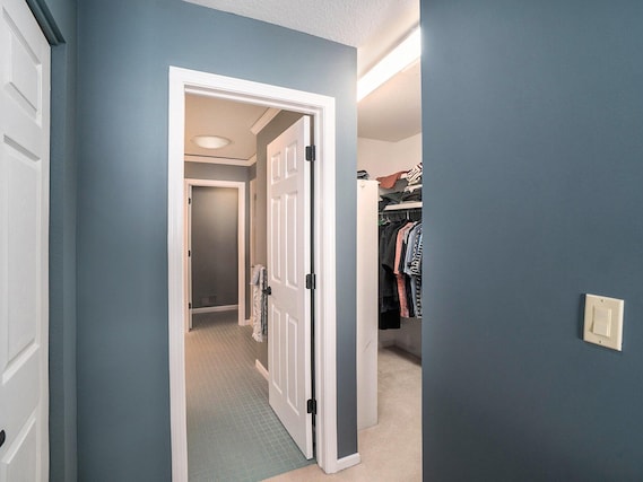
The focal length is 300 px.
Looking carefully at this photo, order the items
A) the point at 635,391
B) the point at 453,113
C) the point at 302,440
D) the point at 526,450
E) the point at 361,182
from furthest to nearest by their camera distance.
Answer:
1. the point at 361,182
2. the point at 302,440
3. the point at 453,113
4. the point at 526,450
5. the point at 635,391

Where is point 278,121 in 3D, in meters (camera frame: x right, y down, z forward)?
(-0.38, -1.03, 2.59)

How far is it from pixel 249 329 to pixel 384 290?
2404mm

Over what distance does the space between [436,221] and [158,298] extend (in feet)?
4.05

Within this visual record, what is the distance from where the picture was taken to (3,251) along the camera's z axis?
0.74 metres

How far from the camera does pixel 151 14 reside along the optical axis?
133 centimetres

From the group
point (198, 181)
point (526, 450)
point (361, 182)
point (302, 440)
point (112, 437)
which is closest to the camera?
point (526, 450)

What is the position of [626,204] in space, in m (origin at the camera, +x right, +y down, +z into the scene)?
(0.64, -0.08, 0.67)

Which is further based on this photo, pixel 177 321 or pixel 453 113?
pixel 177 321

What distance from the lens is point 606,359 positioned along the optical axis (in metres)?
0.72

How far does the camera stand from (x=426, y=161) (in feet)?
3.91

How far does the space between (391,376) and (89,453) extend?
98.6 inches

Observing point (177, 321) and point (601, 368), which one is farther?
point (177, 321)

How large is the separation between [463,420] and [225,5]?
2005 millimetres

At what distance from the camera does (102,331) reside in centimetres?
125

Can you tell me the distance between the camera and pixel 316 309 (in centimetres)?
179

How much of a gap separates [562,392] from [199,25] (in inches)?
76.8

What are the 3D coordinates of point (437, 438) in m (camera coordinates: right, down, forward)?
(0.43, 0.74, 1.15)

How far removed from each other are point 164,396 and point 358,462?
124cm

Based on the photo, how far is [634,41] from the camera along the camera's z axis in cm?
66

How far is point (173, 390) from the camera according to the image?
4.48ft

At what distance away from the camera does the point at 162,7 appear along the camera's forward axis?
135cm
